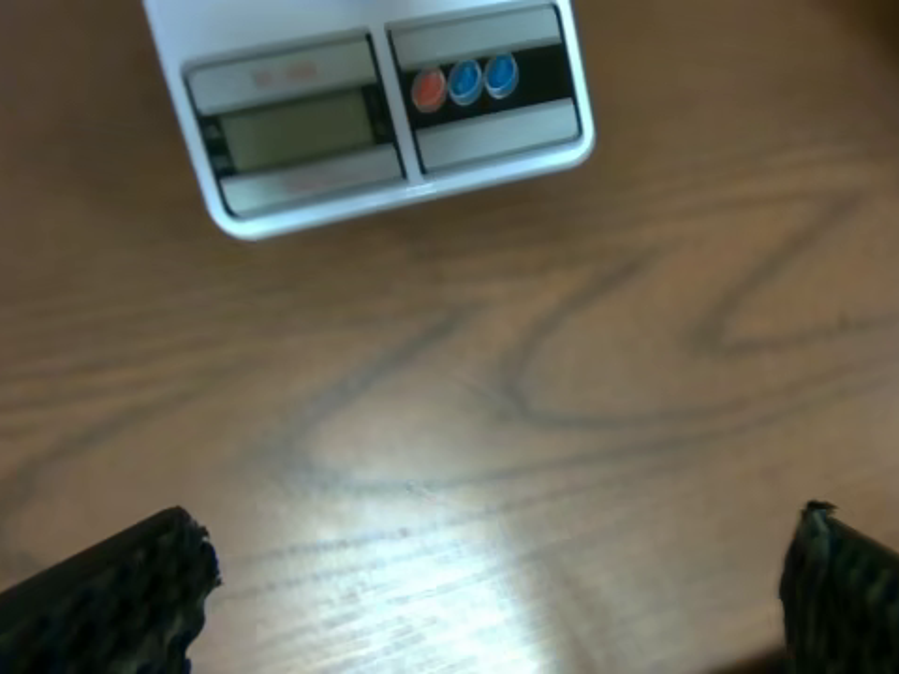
For my lab report, what is the width of the display seen at (285, 133) in cm? Roughly is fine. Answer: 2
So how long's the display seen at (285, 133) in cm? Roughly is fine. Answer: 5
how far between the white scale seen at (366, 105) and the display seen at (285, 133)
Measure in cm. Roughly is fine. Answer: 3
